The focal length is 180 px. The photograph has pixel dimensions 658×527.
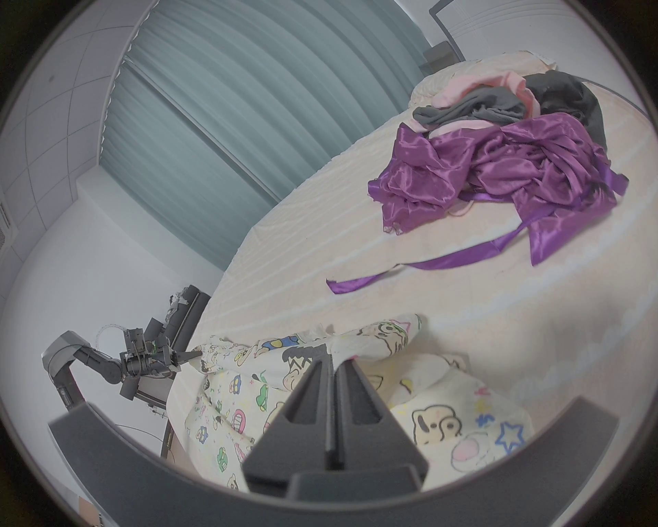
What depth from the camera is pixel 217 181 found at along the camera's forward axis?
4.716ft

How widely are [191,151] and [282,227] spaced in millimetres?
1433

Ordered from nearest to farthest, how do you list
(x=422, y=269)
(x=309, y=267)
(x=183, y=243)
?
(x=422, y=269), (x=309, y=267), (x=183, y=243)

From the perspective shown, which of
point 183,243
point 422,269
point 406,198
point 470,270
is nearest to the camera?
point 470,270

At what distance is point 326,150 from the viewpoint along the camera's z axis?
1.245 metres

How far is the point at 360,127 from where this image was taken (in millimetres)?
1095

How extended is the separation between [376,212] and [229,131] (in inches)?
61.30

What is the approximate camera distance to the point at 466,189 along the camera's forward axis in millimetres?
190

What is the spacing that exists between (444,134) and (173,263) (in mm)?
2866

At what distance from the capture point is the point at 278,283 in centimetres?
42.4

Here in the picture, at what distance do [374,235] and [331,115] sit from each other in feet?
4.182

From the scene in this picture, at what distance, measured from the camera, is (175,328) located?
163.1 cm

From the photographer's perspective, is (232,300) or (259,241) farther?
(259,241)

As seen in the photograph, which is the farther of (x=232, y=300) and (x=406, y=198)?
(x=232, y=300)

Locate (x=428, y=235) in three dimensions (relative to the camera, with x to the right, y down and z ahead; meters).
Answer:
(0.131, -0.036, 0.212)

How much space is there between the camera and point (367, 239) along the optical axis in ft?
0.963

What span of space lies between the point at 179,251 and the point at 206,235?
23.30 inches

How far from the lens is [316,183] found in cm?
85.1

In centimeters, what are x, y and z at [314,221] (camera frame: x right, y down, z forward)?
(-4.0, -12.4, 52.0)

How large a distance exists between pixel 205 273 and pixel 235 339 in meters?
2.409

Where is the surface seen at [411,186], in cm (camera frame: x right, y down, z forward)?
(11.7, -10.7, 22.2)

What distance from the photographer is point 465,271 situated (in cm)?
15.5

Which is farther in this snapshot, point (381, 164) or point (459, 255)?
point (381, 164)
